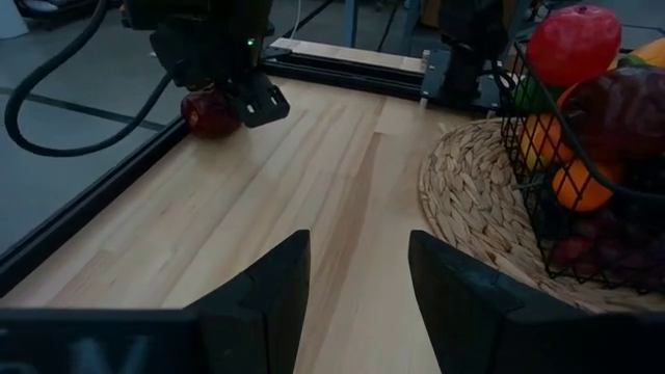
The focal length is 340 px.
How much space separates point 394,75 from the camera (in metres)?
0.622

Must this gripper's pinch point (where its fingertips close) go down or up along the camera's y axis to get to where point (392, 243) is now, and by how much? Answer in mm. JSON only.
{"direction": "down", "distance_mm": 37}

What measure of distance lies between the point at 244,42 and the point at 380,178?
221 millimetres

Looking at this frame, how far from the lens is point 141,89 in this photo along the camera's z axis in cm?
234.3

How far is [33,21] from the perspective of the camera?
3121mm

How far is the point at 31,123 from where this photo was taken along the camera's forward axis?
200.8 centimetres

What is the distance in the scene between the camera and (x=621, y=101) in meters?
0.248

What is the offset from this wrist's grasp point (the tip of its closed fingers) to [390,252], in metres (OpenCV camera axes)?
(0.047, 0.045, 0.237)

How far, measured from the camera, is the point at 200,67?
343mm

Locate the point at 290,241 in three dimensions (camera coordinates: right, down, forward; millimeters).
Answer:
(-13, 14, 95)

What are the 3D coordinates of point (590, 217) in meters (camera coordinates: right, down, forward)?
(0.224, 0.024, 0.291)

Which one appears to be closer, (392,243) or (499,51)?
(392,243)

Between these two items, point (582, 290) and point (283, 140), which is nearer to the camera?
point (582, 290)

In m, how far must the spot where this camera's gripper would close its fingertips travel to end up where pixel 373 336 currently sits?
0.202

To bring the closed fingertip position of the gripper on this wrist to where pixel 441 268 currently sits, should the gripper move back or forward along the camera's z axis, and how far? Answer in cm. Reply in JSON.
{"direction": "back", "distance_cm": 2.8}

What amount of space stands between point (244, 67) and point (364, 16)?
3.547 m

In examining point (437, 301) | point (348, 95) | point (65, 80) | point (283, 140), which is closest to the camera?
point (437, 301)

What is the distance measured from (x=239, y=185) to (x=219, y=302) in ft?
1.190

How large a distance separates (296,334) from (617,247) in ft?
1.031

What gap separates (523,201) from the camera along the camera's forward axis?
1.278 ft

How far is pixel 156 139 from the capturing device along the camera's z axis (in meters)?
0.446

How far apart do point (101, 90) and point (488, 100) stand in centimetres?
264.4

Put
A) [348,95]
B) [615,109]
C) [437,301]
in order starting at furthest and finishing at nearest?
[348,95] > [615,109] > [437,301]

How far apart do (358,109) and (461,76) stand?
0.168 metres

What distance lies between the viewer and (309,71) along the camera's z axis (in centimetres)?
61.4

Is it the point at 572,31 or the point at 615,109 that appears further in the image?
the point at 572,31

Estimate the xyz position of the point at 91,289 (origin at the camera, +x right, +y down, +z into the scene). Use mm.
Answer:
(-221, 90, 304)
